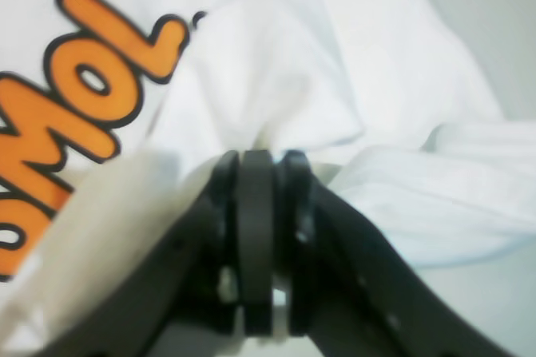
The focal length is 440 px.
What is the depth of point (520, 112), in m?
0.253
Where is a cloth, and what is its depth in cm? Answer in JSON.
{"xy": [151, 57], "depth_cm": 20.3}
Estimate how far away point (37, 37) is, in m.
0.191
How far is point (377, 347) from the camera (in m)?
0.066
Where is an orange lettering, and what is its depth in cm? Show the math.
Position in the image: (16, 149)
Endpoints: (9, 188), (59, 105)
Size in pixels = √((59 - 9)² + (188 - 105)²) = 97 px
Real size ≈ 4.4 cm
Depth = focal length · real size / size in pixels = 440 · 4.4 / 97 = 20.0 cm
